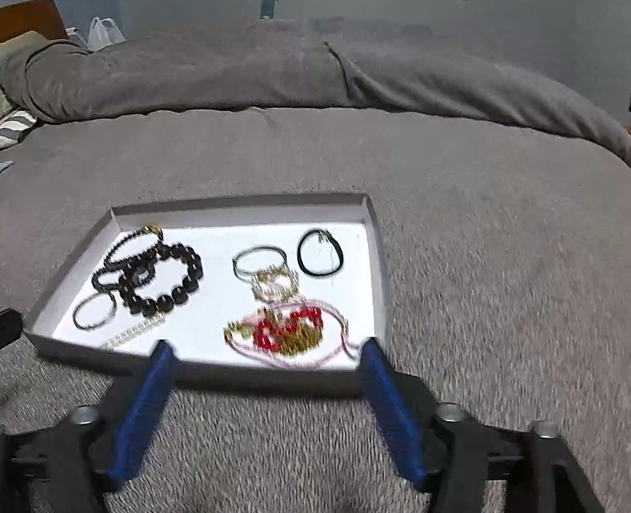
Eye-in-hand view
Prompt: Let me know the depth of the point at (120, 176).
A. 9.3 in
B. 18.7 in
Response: B

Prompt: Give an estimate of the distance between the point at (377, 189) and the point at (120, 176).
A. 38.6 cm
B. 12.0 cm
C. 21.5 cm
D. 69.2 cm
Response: A

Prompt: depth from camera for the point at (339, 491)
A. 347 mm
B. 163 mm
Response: B

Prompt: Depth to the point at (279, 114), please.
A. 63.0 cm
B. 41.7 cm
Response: A

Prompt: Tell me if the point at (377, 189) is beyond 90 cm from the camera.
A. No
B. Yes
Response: A

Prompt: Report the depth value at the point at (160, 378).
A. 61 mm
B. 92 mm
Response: B

